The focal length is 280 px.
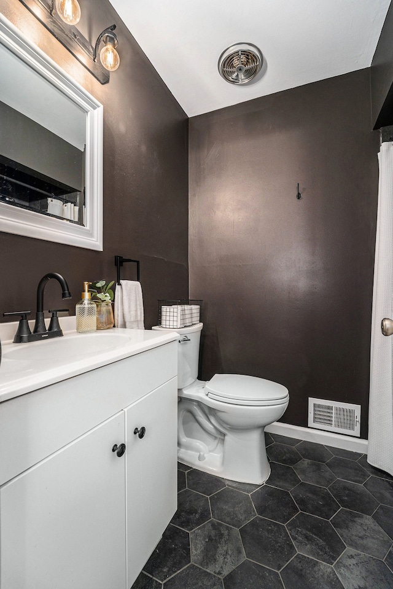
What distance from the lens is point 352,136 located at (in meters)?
1.82

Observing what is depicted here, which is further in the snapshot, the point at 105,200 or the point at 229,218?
the point at 229,218

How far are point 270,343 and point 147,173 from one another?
1.41m

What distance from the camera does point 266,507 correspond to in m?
1.28

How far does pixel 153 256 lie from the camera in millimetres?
1815

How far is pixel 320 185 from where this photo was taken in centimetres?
188

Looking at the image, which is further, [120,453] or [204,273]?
[204,273]

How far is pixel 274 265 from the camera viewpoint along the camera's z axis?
200 centimetres

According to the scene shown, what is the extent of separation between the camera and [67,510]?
61 cm

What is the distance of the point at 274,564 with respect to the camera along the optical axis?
996 mm

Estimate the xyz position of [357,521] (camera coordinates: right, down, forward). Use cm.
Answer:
(69, 97, 119)

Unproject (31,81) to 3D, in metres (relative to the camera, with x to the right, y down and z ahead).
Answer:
(-0.62, -0.80, 1.04)

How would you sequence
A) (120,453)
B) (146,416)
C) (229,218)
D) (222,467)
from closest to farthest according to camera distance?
(120,453), (146,416), (222,467), (229,218)

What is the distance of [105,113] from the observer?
4.59 feet

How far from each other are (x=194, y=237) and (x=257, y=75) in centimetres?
116

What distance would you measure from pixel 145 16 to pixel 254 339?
2.03 meters

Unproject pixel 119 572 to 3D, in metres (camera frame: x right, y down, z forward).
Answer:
(-0.22, 0.79, 0.79)

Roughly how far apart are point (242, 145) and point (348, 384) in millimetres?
1848

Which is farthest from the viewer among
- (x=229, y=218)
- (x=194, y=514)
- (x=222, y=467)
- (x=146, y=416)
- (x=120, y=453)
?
(x=229, y=218)

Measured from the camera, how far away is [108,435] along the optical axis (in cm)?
74

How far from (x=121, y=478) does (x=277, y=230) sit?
1736 mm

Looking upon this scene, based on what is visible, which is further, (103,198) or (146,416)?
(103,198)

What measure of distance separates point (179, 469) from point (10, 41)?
79.7 inches
